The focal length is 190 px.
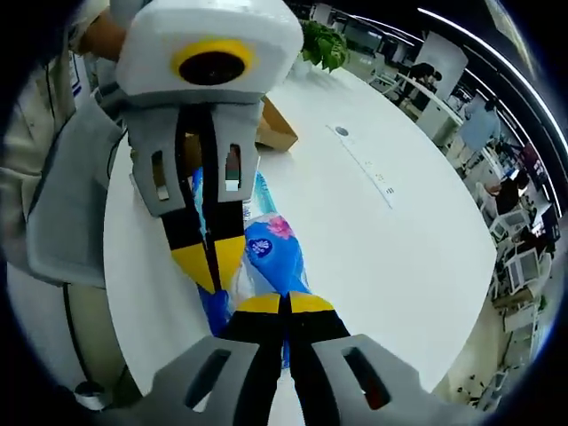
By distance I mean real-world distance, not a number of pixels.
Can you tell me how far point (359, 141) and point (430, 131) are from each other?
2.762 m

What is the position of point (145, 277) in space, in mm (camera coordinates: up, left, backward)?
(-101, 207, -208)

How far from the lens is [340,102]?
1.933 ft

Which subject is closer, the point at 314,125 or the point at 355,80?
the point at 314,125

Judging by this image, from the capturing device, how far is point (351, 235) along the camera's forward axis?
0.308 metres

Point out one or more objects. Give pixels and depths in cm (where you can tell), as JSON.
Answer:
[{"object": "potted green plant", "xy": [324, 50]}, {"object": "tissue pack", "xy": [271, 257], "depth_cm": 13.4}, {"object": "brown cardboard shoe box", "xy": [275, 133], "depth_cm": 31.5}, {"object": "recessed power strip", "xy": [368, 173], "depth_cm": 40.2}]

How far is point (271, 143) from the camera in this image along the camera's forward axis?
0.335 metres

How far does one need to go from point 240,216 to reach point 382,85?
3.378m

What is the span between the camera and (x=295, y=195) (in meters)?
0.330

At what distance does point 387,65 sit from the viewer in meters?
3.541

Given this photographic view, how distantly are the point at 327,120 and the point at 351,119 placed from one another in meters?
0.105

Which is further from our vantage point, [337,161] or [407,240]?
[337,161]

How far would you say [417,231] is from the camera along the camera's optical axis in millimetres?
344

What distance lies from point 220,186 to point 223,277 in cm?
5.9

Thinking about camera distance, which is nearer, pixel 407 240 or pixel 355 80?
pixel 407 240

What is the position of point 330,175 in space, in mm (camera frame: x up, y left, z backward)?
(70, -93, -373)

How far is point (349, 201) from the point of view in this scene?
34.5 centimetres

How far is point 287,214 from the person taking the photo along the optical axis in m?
0.308
